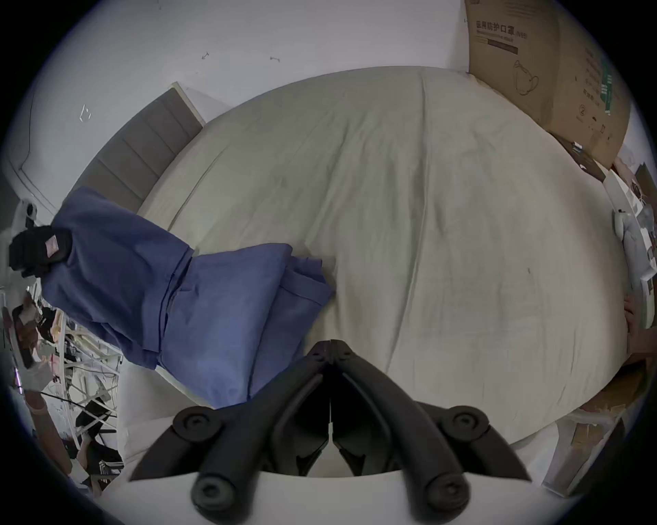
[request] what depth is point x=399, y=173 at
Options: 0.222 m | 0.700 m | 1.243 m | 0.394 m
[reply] 0.222 m
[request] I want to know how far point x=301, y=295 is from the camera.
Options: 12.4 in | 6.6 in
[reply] 6.6 in
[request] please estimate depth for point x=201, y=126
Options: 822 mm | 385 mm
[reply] 822 mm
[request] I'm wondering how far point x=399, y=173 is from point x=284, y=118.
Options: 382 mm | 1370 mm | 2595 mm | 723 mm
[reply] 382 mm
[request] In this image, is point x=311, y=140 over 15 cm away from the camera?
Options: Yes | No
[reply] Yes
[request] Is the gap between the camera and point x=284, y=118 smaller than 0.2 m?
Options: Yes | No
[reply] No
